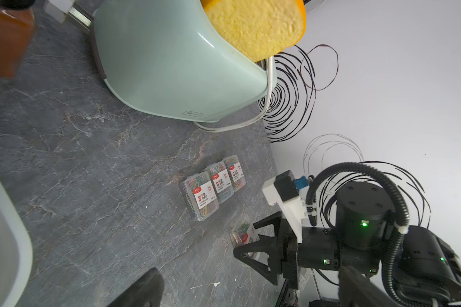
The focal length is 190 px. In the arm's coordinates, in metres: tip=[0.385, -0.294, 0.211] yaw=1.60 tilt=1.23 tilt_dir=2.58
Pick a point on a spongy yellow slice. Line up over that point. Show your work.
Spongy yellow slice: at (262, 26)
Where the gripper would land: (88, 268)
Gap right in the picture ≈ 0.023 m
Gap up in the picture ≈ 0.223 m
Picture right, in the arm's axes = (cos(yaw), sin(yaw)) = (cos(1.60), sin(1.60)) = (-0.029, 1.000)
Picture up, in the arm's axes = (-sin(yaw), cos(yaw)) = (-1.000, -0.029)
Move = gap right × picture right + gap up × picture up = 0.023 × (-0.029, 1.000) + 0.223 × (-1.000, -0.029) = (-0.224, 0.017) m
Goal = tip + move = (0.385, -0.294) + (-0.224, 0.017) = (0.161, -0.277) m
Distance to move = √((-0.224)² + 0.017²) = 0.225 m
Lined up before moving (within 0.02 m)? 0.225 ≥ 0.02, so no
